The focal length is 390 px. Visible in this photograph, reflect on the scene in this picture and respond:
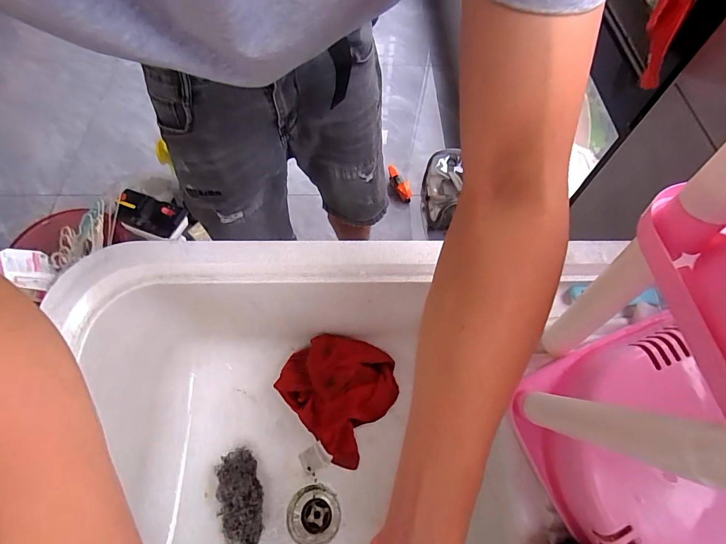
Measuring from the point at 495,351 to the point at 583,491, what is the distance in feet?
0.714

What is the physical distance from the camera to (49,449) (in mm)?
181

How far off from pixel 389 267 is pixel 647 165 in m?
0.563

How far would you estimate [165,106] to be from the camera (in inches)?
22.62

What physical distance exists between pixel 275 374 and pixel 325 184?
455 millimetres

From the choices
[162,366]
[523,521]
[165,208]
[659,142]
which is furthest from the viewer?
[165,208]

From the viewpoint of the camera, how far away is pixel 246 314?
1.775ft

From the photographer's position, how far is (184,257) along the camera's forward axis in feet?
1.354

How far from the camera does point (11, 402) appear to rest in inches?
7.20

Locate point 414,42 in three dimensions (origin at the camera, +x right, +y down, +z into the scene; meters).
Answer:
(0.281, -1.257, 2.108)

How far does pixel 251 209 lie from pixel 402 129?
1.672 metres

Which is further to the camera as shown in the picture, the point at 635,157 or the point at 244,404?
the point at 635,157

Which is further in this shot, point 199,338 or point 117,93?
point 117,93

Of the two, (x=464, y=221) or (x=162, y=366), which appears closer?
(x=464, y=221)

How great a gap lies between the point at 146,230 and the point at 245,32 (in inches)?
44.63

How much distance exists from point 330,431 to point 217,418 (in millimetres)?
159

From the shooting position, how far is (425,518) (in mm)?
244

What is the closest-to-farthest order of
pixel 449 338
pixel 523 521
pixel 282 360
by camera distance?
pixel 449 338 → pixel 523 521 → pixel 282 360

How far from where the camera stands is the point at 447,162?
1.534 m

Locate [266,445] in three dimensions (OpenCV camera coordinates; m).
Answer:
(-0.134, 0.241, 0.535)

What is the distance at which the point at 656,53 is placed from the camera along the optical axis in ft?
1.834

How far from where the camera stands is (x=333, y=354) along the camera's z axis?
1.652ft

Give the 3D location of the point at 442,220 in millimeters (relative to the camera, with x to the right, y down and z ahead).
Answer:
(293, -190, 1422)
